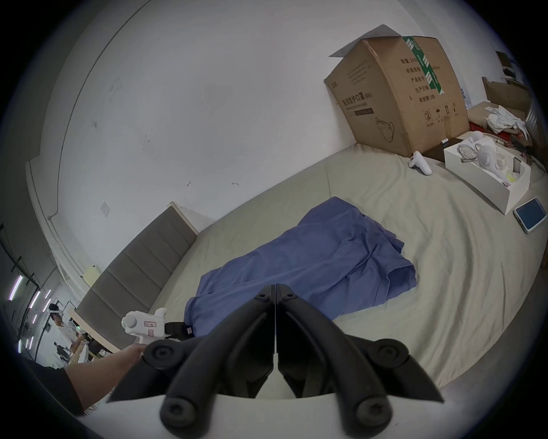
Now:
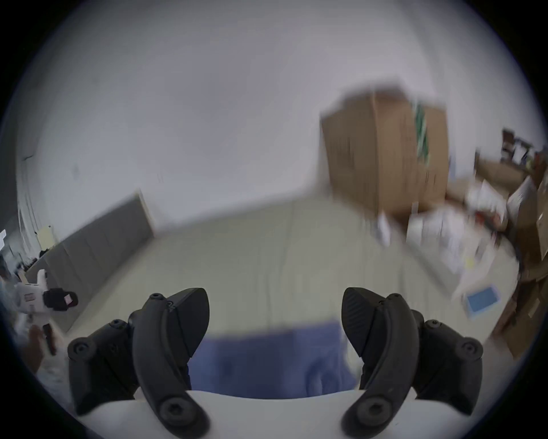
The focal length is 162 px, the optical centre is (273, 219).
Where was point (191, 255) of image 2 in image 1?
[237, 241]
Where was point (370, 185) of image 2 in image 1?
[395, 125]
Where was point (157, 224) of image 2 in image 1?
[198, 226]
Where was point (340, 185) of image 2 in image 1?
[366, 137]
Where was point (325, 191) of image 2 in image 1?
[353, 148]
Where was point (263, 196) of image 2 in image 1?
[293, 169]
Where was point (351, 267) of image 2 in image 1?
[402, 205]
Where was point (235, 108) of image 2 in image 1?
[240, 94]
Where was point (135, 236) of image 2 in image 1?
[178, 242]
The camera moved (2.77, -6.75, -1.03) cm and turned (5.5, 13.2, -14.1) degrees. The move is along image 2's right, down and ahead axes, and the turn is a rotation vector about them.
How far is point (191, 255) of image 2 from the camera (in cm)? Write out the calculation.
In image 1: (237, 241)
Lens distortion: too large to triangulate
Depth ~ 72.9 cm
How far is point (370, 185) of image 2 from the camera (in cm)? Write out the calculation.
In image 1: (395, 125)
Lens distortion: too large to triangulate
Depth ~ 61.7 cm
